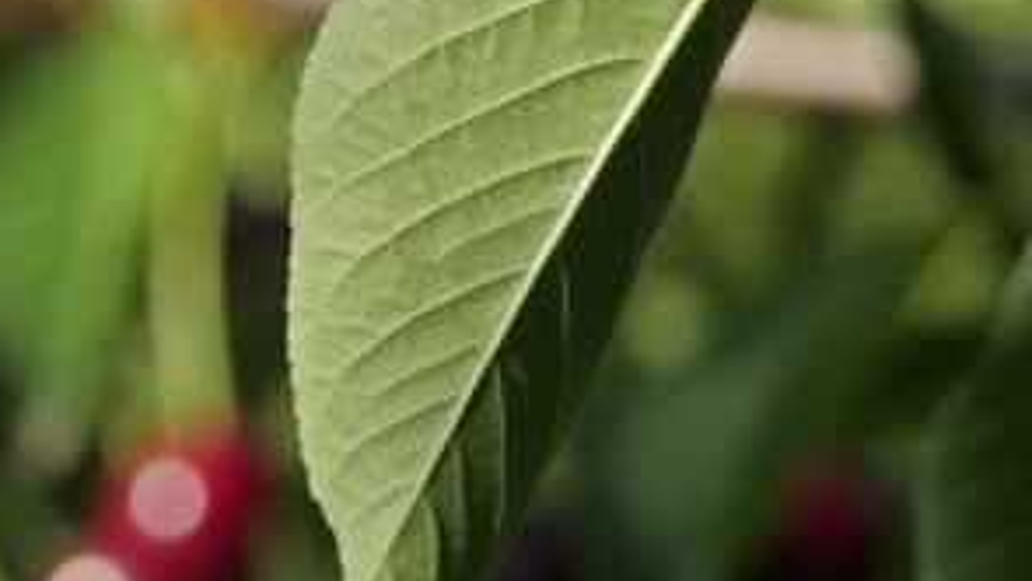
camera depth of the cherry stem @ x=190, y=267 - 0.56 m
